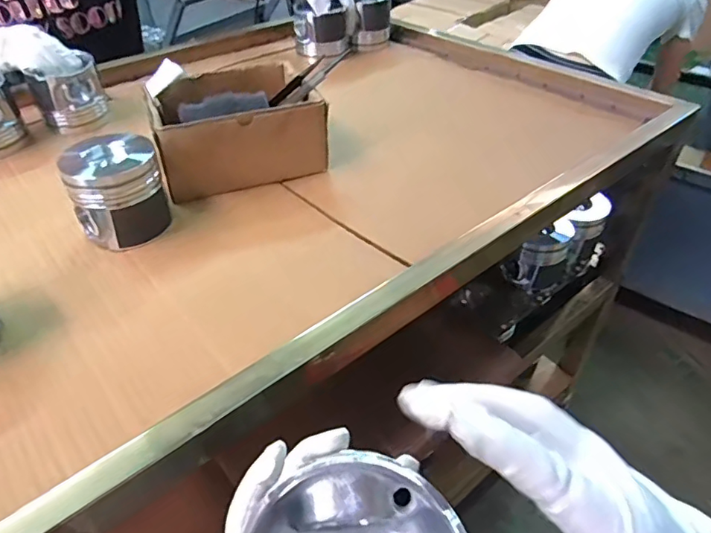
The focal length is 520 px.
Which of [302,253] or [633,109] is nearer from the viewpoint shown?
[302,253]

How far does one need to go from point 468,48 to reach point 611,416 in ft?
3.84

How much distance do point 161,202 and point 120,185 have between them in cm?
4.9

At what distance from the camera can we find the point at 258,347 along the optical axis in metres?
0.43

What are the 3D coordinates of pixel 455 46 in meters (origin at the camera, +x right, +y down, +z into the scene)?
(0.175, -0.389, 0.930)

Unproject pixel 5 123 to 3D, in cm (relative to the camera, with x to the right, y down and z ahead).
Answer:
(-47.0, -19.1, 67.4)

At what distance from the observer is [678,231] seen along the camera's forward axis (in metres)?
1.55

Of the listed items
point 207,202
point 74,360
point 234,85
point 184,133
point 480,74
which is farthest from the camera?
point 480,74

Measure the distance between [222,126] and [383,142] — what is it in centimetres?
38.9

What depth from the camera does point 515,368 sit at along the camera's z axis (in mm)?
681

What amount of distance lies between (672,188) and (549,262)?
94.1 cm

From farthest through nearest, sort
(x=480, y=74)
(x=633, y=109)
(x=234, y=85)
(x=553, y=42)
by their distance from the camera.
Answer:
(x=553, y=42) → (x=480, y=74) → (x=633, y=109) → (x=234, y=85)

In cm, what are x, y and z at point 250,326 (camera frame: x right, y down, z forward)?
(-9.1, 5.2, 44.4)

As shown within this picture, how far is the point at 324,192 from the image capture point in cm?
62.3

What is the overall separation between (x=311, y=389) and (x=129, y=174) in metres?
0.32

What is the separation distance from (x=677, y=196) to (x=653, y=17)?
0.47 metres

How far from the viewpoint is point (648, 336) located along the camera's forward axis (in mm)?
1777

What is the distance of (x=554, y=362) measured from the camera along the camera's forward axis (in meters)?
1.07

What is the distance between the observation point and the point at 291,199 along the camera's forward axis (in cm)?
60.7

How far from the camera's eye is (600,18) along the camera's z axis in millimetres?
1346

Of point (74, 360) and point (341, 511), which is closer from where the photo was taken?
point (341, 511)

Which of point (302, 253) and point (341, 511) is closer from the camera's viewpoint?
point (341, 511)

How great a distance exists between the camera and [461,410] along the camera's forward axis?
0.667 feet
